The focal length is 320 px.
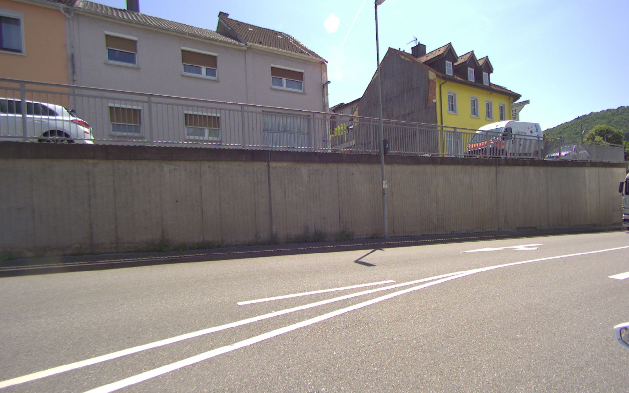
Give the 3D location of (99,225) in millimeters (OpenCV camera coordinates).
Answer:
(-5102, 605, 7573)

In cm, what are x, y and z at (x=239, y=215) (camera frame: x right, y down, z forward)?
(-223, 45, 928)

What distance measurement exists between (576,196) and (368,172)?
675 inches

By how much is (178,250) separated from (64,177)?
2.91m

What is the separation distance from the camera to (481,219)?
15359mm

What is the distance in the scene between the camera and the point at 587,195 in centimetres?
2151

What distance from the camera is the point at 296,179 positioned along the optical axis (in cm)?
1024

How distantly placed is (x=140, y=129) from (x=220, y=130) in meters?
3.64

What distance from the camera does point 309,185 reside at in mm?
10492

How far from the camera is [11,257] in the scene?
6.74 meters

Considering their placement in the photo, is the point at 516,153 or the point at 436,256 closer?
the point at 436,256

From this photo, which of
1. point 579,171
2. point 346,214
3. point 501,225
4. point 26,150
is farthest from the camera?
point 579,171

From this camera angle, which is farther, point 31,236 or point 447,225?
point 447,225

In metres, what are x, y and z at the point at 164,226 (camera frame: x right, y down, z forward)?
(-3.91, 0.68, 8.28)

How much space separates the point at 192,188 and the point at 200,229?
1088 millimetres

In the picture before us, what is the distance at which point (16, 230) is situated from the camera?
6806 millimetres

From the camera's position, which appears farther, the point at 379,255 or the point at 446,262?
the point at 379,255

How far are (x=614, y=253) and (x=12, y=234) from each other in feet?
51.5

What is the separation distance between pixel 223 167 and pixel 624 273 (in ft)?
32.2

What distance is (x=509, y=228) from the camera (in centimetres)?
1624

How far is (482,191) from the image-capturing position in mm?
15348

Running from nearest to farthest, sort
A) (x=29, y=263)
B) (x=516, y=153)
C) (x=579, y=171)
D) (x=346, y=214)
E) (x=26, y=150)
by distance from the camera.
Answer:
(x=29, y=263) < (x=26, y=150) < (x=346, y=214) < (x=516, y=153) < (x=579, y=171)

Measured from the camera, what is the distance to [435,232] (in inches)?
535
